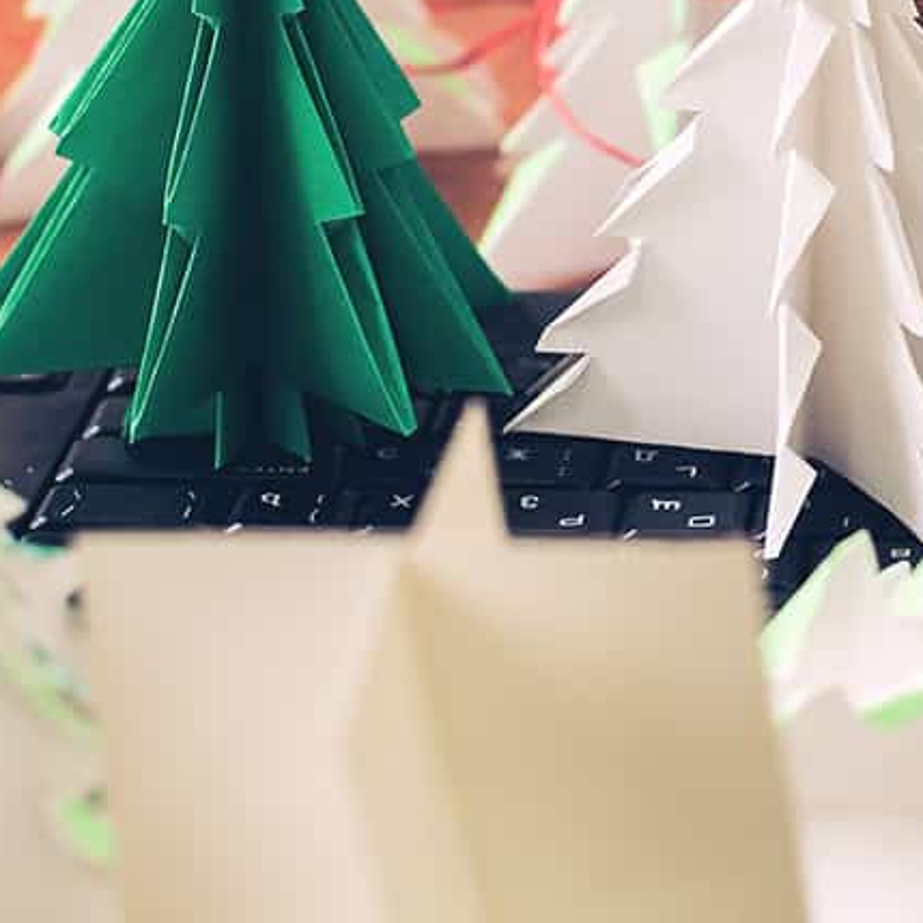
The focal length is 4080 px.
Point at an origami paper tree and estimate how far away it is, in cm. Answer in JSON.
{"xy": [825, 224], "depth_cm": 59.5}
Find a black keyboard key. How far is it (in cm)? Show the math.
Position in the image: (115, 504)
Opposite edges: (35, 510), (201, 500)
Apparent span = sqrt((201 - 35)**2 + (510 - 500)**2) = 166 px
Actual span ~ 2.4 cm
Depth = focal length * actual span / apparent span = 4080 * 2.4 / 166 = 59.0 cm
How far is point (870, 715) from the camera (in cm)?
50.2
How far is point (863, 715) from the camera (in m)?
0.502
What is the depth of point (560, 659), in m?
0.446
